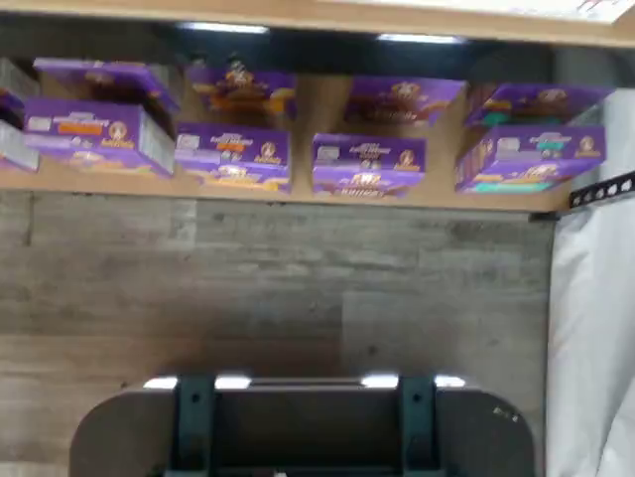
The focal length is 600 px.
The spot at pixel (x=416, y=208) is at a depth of 100.8 centimeters.
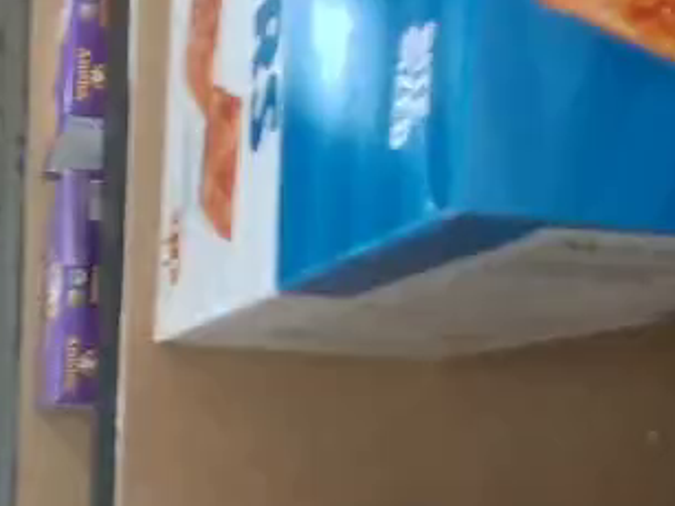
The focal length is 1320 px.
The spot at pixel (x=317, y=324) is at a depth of 25.7 centimeters.
